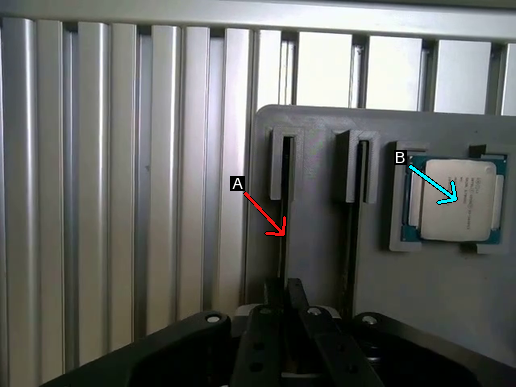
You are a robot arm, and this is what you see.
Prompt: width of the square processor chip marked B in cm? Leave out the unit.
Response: 5.0

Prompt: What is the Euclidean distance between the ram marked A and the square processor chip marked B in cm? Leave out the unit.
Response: 9.0

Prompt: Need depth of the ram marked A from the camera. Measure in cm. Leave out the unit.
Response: 16.9

